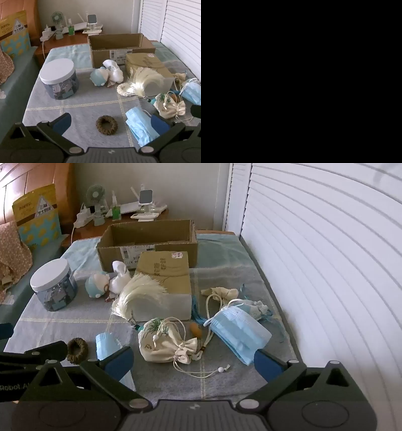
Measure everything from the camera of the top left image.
Say which is more distant from the camera: the blue-white plush at <99, 77> or the nightstand at <67, 40>. That's the nightstand.
In this picture, how far from the camera is the white tassel fan at <139, 81>? The camera is 26.4 centimetres from the white tassel fan at <139, 81>.
What's the depth of the spot at <109, 33> in this frame? It's about 107.4 centimetres away.
How far off is the nightstand at <67, 40> from the cream drawstring pouch at <170, 106>? Roughly 73.9 centimetres.
I want to know how far the lidded jar at <59, 79> is from the camera. About 27.7 centimetres.
how far the white tassel fan at <139, 81> from the blue-white plush at <99, 77> That's roughly 10.6 centimetres.
